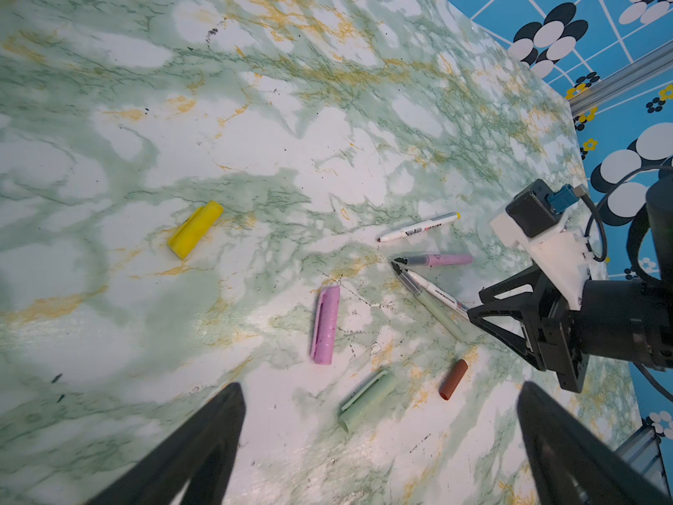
how far is the pale green cap located at (367, 399) in front of gripper along the direction its pointing
The pale green cap located at (367, 399) is 8.8 cm ahead.
How far to go forward till I'm level with the pink cap located at (324, 325)?
Still 10.9 cm.
Need to align with the pale green cap located at (367, 399): what's my horizontal and vertical correction?
0.6 cm left and 12.8 cm down to line up with the pale green cap located at (367, 399).
Can you confirm the jaws are lined up with the pink cap located at (324, 325) to within 3.5 cm?
Nope.
